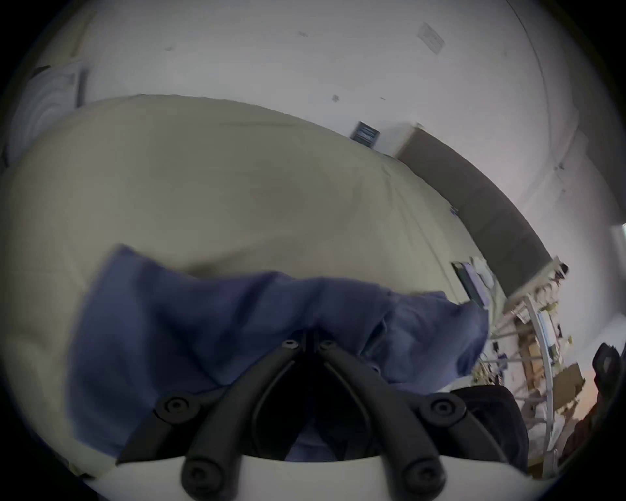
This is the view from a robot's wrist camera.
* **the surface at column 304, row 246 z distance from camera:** 212 millimeters
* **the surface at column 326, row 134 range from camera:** 680 millimeters
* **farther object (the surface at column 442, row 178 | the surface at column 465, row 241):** The surface at column 442, row 178
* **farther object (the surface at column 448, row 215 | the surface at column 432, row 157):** The surface at column 432, row 157
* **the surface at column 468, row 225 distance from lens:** 666 millimeters
